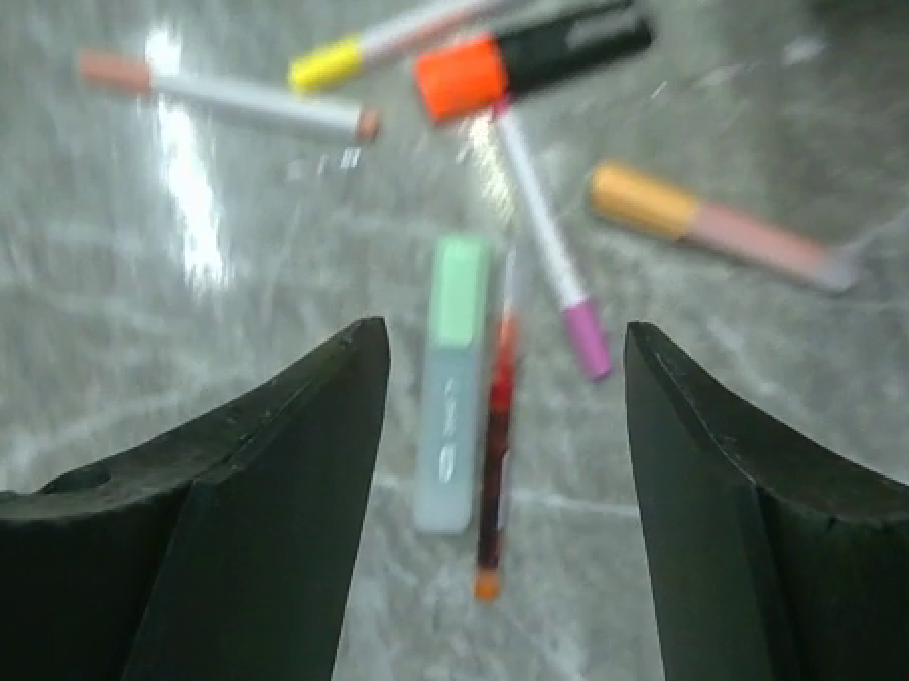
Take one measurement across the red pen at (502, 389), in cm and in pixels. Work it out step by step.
Physical span: about 14.3 cm
Endpoints: (486, 601), (513, 249)
Apparent span = sqrt((513 - 486)^2 + (601 - 249)^2) = 353 px
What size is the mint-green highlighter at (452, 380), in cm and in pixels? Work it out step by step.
Physical span: about 11.8 cm
Endpoints: (441, 533), (463, 236)
Apparent span = sqrt((463 - 441)^2 + (533 - 236)^2) = 298 px
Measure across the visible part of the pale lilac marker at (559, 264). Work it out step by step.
Physical span: about 12.2 cm
Endpoints: (499, 104), (602, 375)
Apparent span = sqrt((602 - 499)^2 + (375 - 104)^2) = 290 px
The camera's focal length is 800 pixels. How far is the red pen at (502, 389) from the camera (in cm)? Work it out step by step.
Distance from the camera = focal length * physical span / apparent span = 800 * 14.3 / 353 = 32.4 cm
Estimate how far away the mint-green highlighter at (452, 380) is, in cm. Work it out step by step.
Distance from the camera = focal length * physical span / apparent span = 800 * 11.8 / 298 = 31.7 cm
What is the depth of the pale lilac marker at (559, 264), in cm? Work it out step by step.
Distance from the camera = focal length * physical span / apparent span = 800 * 12.2 / 290 = 33.7 cm
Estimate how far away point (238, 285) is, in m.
0.327
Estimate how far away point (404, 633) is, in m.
0.317
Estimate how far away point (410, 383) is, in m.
0.329
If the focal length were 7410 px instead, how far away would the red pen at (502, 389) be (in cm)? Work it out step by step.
Distance from the camera = focal length * physical span / apparent span = 7410 * 14.3 / 353 = 300.2 cm
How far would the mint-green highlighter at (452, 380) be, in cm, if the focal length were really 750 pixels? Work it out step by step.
Distance from the camera = focal length * physical span / apparent span = 750 * 11.8 / 298 = 29.7 cm
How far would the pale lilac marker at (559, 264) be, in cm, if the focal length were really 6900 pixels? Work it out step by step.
Distance from the camera = focal length * physical span / apparent span = 6900 * 12.2 / 290 = 290.3 cm
